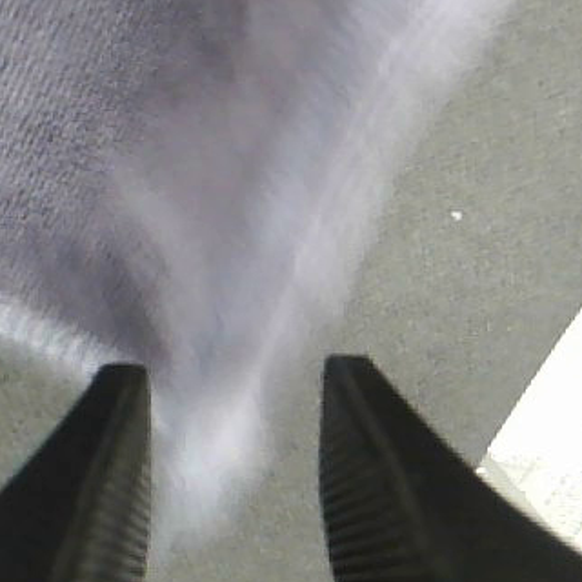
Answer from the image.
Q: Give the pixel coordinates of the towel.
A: 13,28
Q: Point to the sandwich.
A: not in this picture
